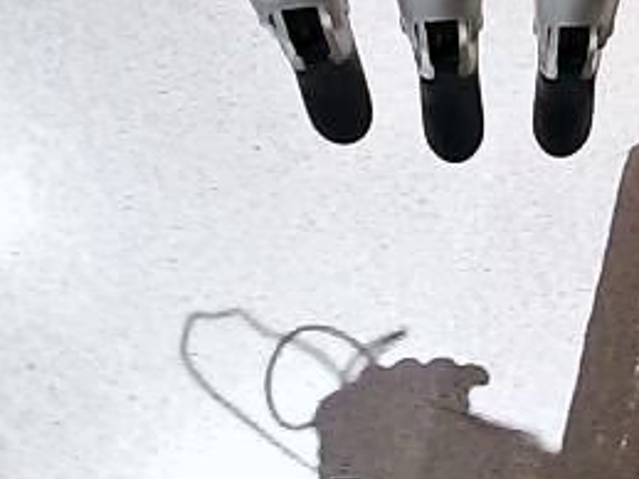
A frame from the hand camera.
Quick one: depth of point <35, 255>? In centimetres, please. Approximately 56.8 centimetres.
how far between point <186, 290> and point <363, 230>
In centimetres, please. About 13.1 centimetres, straight-line.
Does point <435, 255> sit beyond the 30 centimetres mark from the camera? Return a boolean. True
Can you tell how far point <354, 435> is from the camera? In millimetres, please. Its depth is about 522 millimetres.
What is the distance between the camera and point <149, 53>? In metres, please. 0.625 metres, roughly.
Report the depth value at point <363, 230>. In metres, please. Approximately 0.577 metres.
